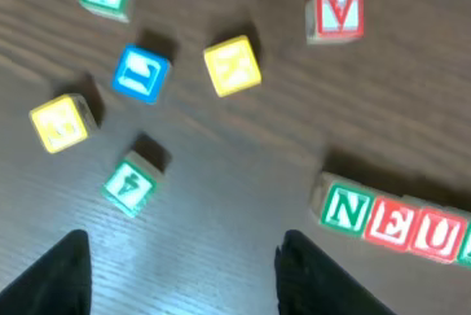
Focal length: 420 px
Suppose the yellow-topped cube at pixel (230, 57) and the blue cube at pixel (144, 66) swapped spots. In the image, which side of the yellow-topped cube at pixel (230, 57) would the blue cube at pixel (144, 66) then be on: right or left?

right

An arm moving in from the image's left side grabs the first object it reaches horizontally. Which is it, the yellow-topped cube at pixel (230, 57) or the blue cube at pixel (144, 66)?

the blue cube

